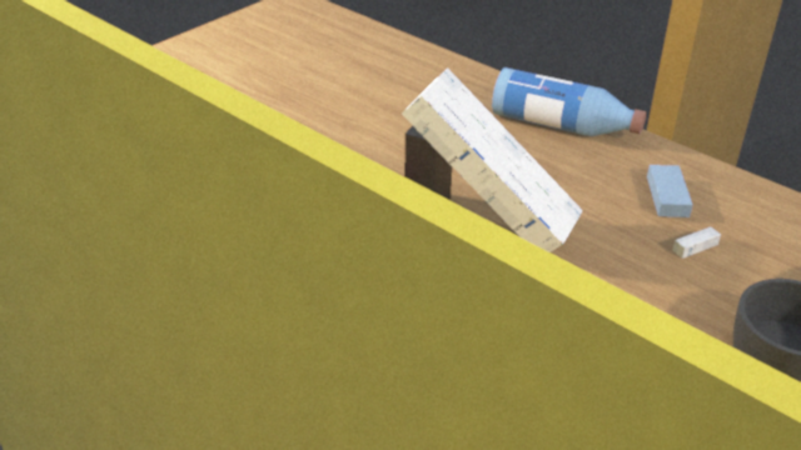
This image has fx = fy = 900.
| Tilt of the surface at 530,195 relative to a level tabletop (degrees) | 38 |
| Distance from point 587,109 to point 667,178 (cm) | 14 |
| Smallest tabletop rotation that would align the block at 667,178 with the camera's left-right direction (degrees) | 87 |
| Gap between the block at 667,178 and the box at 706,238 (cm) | 4 |
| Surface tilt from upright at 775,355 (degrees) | 2 |
